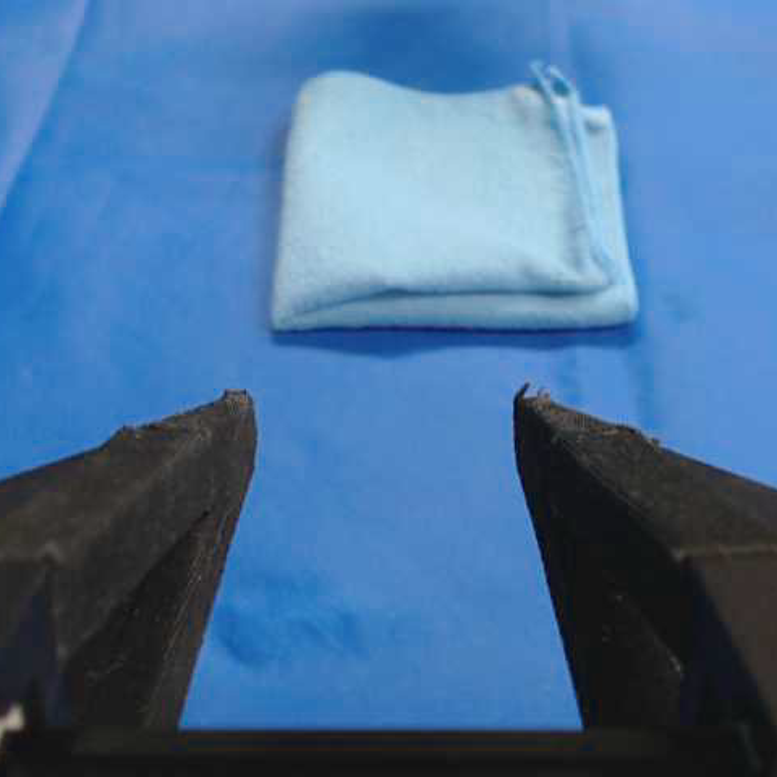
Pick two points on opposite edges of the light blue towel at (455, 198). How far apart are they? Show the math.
Physical size ≈ 14.5 cm
Edges: (284, 198), (619, 198)
Size in pixels = 619 - 284 = 335 px
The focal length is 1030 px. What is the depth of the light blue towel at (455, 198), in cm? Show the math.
Depth = focal length × physical size / size in pixels = 1030 × 14.5 / 335 = 44.6 cm
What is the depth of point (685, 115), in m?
0.498
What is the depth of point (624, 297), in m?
0.407
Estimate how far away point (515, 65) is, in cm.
53.1
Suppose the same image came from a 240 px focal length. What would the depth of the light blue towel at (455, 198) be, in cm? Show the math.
Depth = focal length × physical size / size in pixels = 240 × 14.5 / 335 = 10.4 cm
